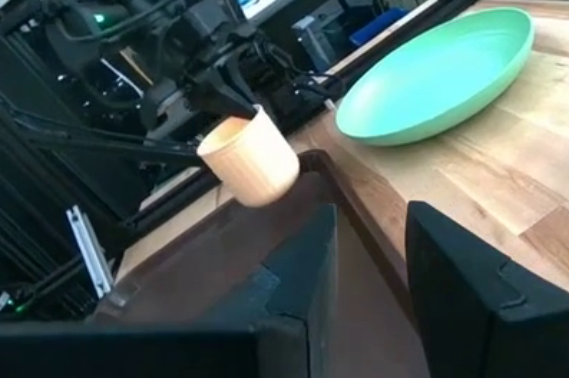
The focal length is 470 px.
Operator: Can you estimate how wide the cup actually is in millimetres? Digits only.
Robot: 112
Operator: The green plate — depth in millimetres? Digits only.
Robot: 597
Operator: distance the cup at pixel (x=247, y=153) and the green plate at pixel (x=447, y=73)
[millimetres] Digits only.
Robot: 284
